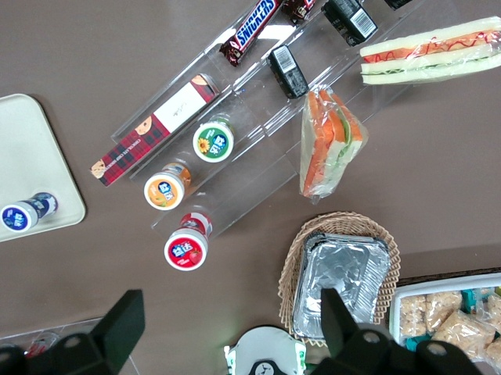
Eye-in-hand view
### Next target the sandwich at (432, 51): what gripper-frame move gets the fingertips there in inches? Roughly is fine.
8 inches right, 7 inches up and 8 inches forward.

